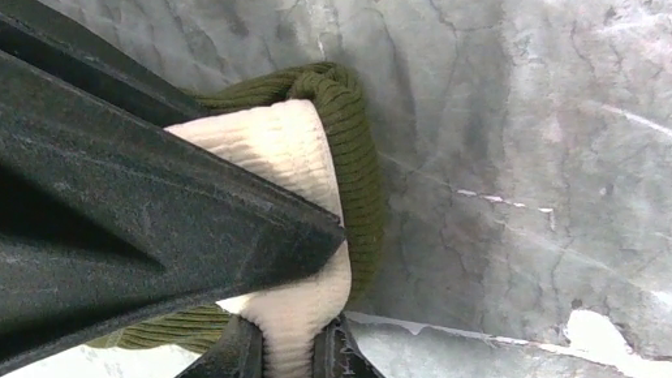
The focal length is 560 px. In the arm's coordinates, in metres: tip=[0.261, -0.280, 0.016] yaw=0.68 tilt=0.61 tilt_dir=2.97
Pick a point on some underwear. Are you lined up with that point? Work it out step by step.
Underwear: pixel (364, 159)
Spot straight below the gripper: (312, 301)
Offset right in the picture: about 0.017 m
Offset up in the picture: about 0.044 m
Picture right, in the arm's axes = (cos(yaw), sin(yaw)) = (cos(0.68), sin(0.68)) = (0.778, 0.629)
Picture up, in the arm's axes = (-sin(yaw), cos(yaw)) = (-0.629, 0.778)
Move = offset right * picture right + offset up * picture up = 0.017 * (0.778, 0.629) + 0.044 * (-0.629, 0.778) = (-0.014, 0.045) m
New position = tip + move = (0.261, -0.280) + (-0.014, 0.045) = (0.247, -0.235) m
Distance to move = sqrt((-0.014)^2 + 0.045^2) = 0.047 m
Lined up (within 0.02 m)? 0.047 >= 0.02, so no
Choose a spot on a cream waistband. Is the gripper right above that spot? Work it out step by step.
Cream waistband: pixel (281, 153)
Spot straight below the gripper: (312, 301)
Offset right in the picture: about 0.006 m (measured in the arm's xy plane; from this camera angle, the point appears left of the landing spot)
Offset up in the picture: about 0.049 m
Picture right, in the arm's axes = (cos(yaw), sin(yaw)) = (cos(0.68), sin(0.68)) = (0.778, 0.629)
Picture up, in the arm's axes = (-sin(yaw), cos(yaw)) = (-0.629, 0.778)
Move = offset right * picture right + offset up * picture up = 0.006 * (0.778, 0.629) + 0.049 * (-0.629, 0.778) = (-0.026, 0.042) m
New position = tip + move = (0.261, -0.280) + (-0.026, 0.042) = (0.235, -0.238) m
Distance to move = sqrt((-0.026)^2 + 0.042^2) = 0.049 m
Lined up (within 0.02 m)? 0.049 >= 0.02, so no
